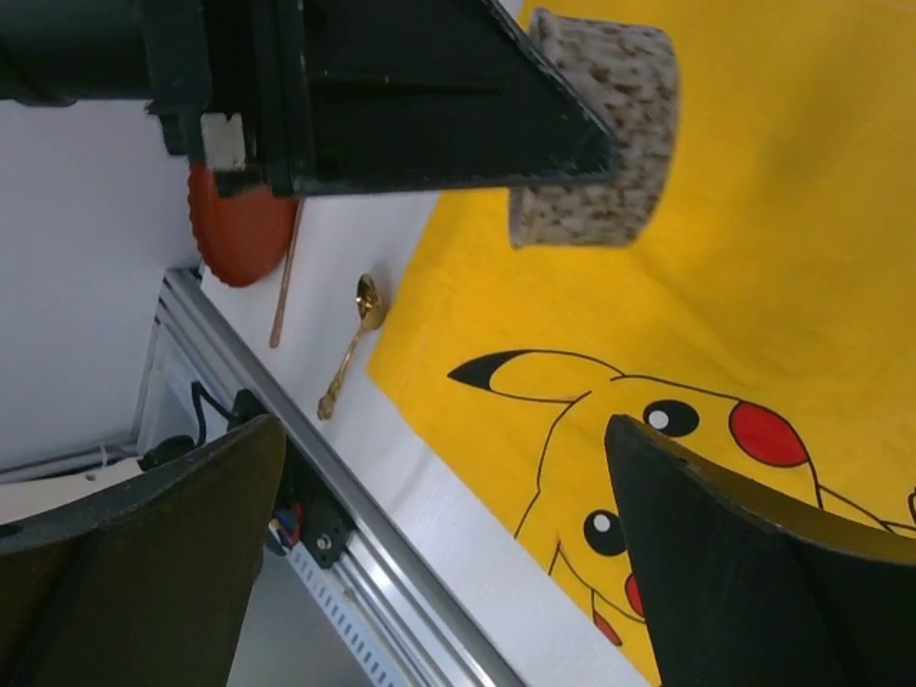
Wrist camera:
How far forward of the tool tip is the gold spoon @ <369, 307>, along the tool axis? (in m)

0.227 m

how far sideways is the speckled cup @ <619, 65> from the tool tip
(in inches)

1.8 in to the right

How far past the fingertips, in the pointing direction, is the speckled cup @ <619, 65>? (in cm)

6.9 cm

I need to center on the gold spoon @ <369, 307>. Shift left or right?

Left

